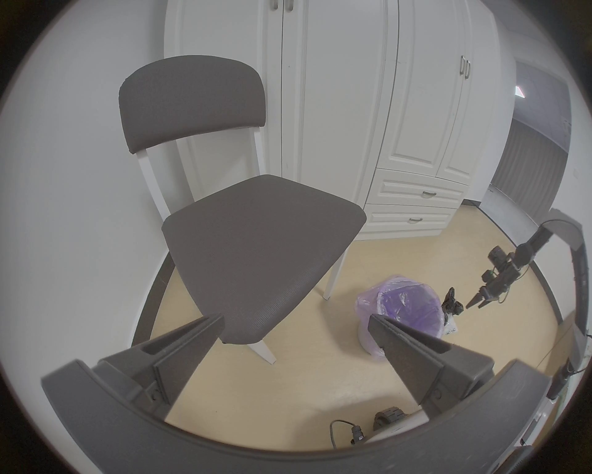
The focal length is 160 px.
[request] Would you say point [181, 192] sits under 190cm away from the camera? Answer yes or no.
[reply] yes
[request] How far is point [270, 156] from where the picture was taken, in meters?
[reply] About 0.555m.
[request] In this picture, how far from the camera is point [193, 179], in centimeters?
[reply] 56.7cm.
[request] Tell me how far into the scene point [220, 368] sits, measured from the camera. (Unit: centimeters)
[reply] It's about 42.3cm away.
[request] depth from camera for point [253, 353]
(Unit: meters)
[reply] I'd estimate 0.480m.
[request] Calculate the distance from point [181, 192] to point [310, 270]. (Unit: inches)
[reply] 38.1in
